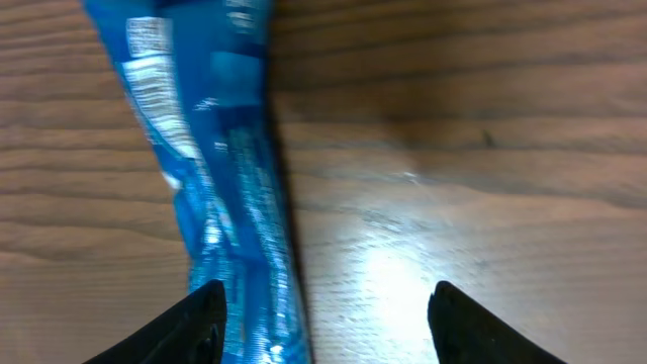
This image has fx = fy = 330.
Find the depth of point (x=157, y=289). approximately 16.6 cm
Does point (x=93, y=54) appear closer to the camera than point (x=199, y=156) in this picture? no
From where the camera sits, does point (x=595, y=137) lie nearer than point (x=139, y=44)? no
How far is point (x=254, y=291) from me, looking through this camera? approximately 12.6 cm
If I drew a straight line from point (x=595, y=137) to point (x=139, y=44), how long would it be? approximately 15.6 cm
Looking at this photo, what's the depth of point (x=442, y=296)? approximately 8.5 cm
